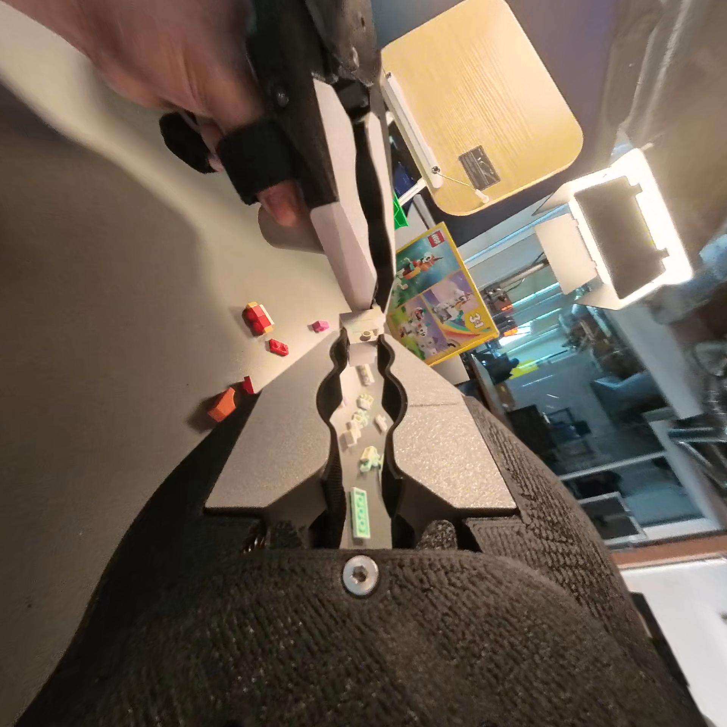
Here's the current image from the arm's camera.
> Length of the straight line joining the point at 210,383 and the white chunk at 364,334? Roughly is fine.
9 centimetres.
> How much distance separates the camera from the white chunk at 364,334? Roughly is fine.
15 centimetres.
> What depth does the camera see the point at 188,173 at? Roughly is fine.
22 centimetres.
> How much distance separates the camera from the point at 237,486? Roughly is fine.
7 centimetres.
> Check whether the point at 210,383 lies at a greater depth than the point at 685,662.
No.
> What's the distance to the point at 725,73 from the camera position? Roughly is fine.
225 centimetres.
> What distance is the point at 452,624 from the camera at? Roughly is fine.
4 centimetres.
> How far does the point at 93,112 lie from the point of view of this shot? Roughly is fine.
17 centimetres.
